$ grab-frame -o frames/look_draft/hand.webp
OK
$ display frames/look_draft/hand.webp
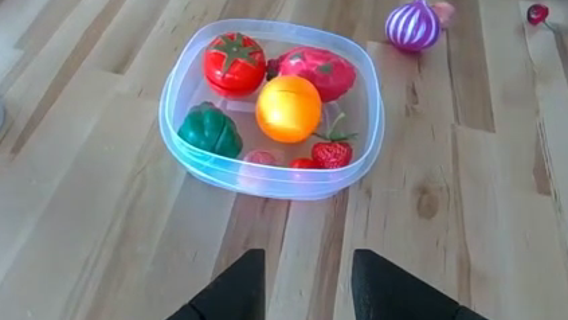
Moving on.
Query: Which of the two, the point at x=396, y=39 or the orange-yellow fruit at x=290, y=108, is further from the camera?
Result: the point at x=396, y=39
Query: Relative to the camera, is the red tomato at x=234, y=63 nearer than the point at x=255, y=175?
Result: no
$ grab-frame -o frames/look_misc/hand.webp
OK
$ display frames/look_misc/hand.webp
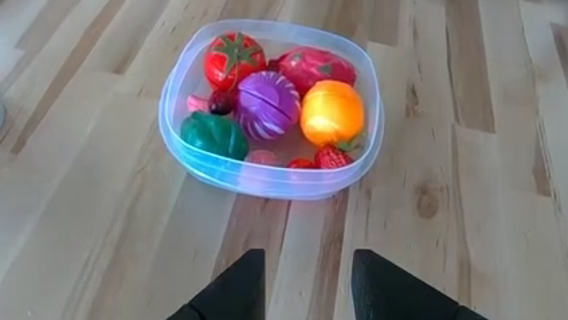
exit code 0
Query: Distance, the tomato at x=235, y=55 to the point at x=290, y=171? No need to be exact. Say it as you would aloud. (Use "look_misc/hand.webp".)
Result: one hundred eighteen millimetres
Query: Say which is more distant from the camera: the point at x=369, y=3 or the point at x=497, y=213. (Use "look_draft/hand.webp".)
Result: the point at x=369, y=3
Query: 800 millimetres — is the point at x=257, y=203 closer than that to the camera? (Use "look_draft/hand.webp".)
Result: yes
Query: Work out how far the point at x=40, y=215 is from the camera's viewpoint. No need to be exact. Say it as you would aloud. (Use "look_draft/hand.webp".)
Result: three hundred two millimetres
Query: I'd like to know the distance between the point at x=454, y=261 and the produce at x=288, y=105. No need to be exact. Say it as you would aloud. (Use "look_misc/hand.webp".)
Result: one hundred seventy millimetres
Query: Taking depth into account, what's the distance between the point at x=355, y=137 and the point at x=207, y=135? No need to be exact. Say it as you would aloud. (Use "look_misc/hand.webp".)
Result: one hundred twelve millimetres
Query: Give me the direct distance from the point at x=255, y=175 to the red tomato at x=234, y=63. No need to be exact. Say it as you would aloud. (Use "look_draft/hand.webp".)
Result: one hundred four millimetres
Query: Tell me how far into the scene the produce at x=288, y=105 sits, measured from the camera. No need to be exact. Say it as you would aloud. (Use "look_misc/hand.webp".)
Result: three hundred thirty-seven millimetres
